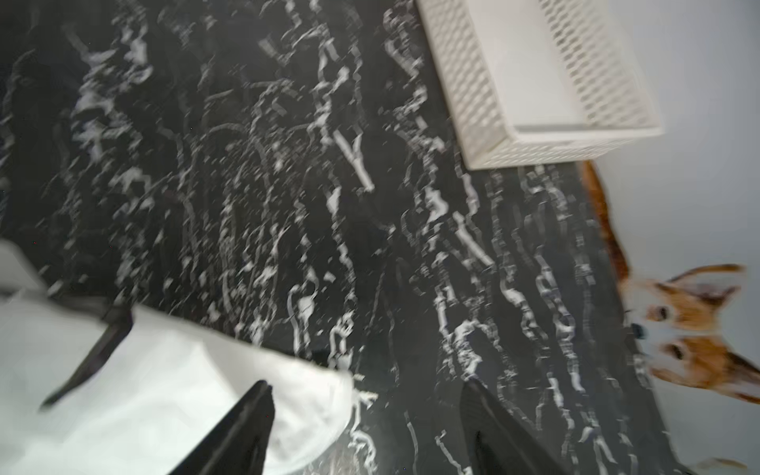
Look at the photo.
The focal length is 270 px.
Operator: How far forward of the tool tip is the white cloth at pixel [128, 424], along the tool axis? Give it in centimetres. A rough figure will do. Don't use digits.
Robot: five centimetres
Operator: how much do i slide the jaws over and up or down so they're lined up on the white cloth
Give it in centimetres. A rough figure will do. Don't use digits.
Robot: left by eighteen centimetres; down by eleven centimetres
